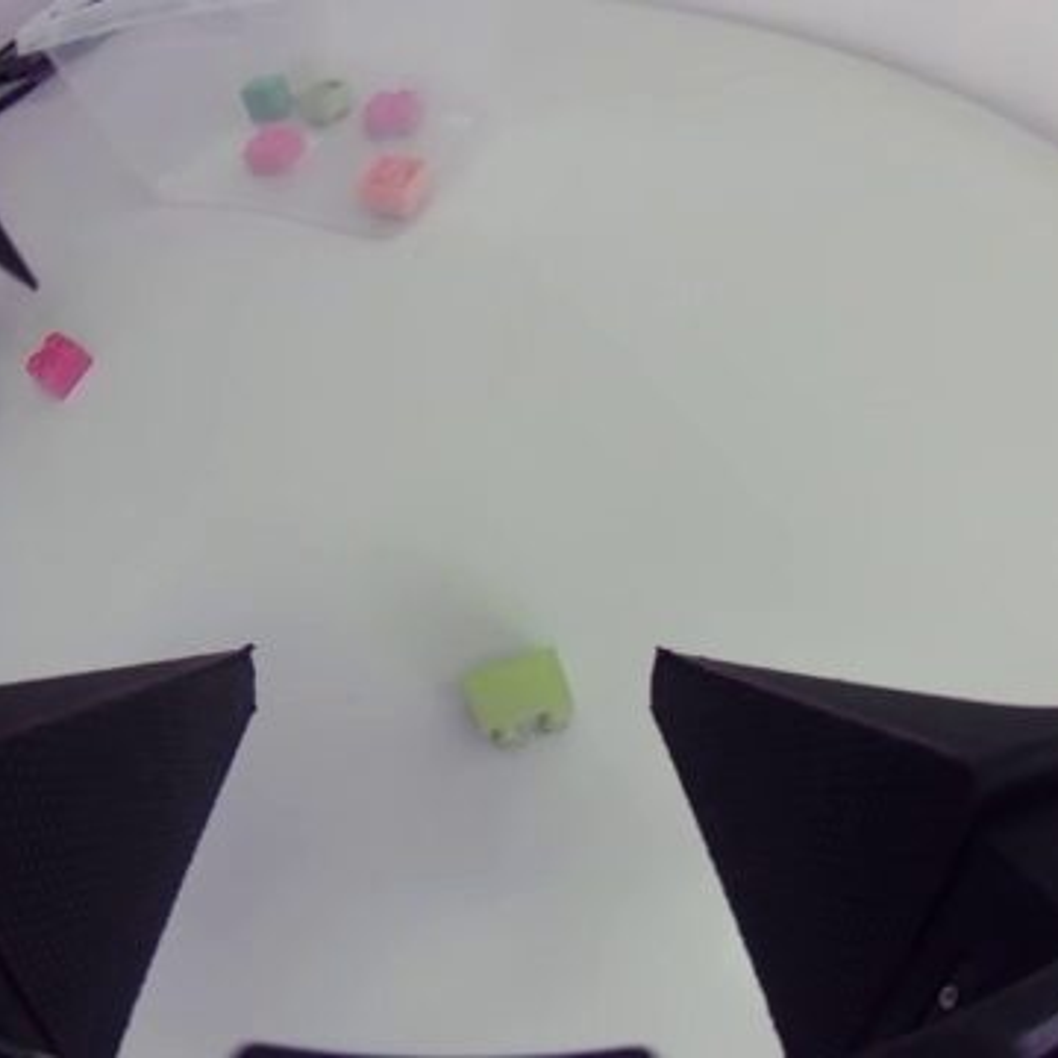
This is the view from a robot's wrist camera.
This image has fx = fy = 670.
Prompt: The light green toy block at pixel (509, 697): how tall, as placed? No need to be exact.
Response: The light green toy block at pixel (509, 697) stands 0.03m high.

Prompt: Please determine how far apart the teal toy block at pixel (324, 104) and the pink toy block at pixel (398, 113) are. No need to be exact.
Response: Measured in 3D, the distance from the teal toy block at pixel (324, 104) to the pink toy block at pixel (398, 113) is 0.05m.

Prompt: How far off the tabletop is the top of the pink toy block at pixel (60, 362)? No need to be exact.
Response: The top of the pink toy block at pixel (60, 362) is 0.02m above the tabletop.

